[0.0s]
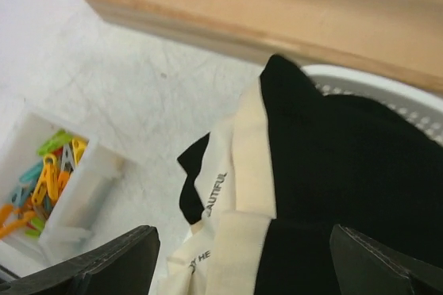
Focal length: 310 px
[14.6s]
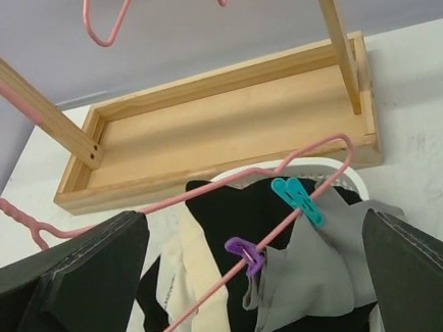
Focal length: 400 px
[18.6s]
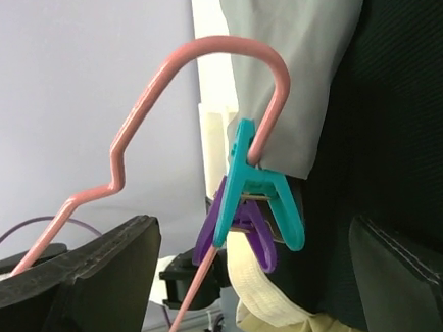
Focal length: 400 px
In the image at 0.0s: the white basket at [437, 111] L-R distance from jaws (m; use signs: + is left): -0.186
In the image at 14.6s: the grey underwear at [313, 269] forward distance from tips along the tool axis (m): 0.072
